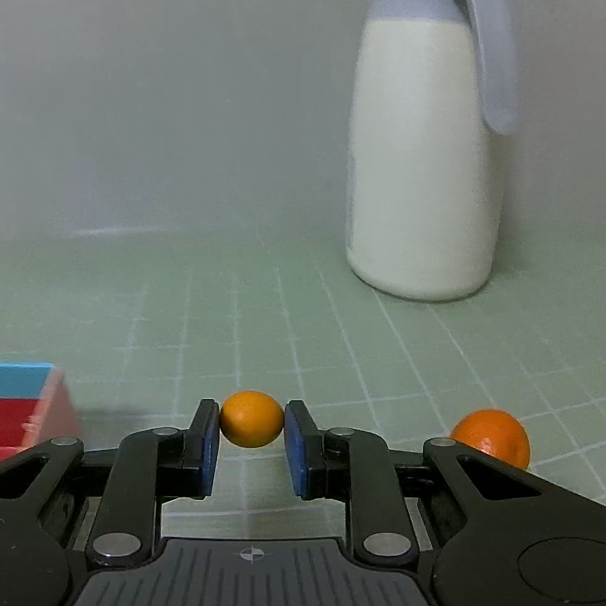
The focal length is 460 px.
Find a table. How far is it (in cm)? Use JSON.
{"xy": [561, 368], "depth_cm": 26.2}
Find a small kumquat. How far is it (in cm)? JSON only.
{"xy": [251, 418], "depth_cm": 13.2}
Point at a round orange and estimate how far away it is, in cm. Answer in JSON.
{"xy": [492, 432], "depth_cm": 18.0}
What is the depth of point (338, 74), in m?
0.38
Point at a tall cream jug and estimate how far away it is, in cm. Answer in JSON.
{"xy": [425, 145], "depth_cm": 28.5}
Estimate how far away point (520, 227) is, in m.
0.45
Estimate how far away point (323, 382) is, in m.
0.27
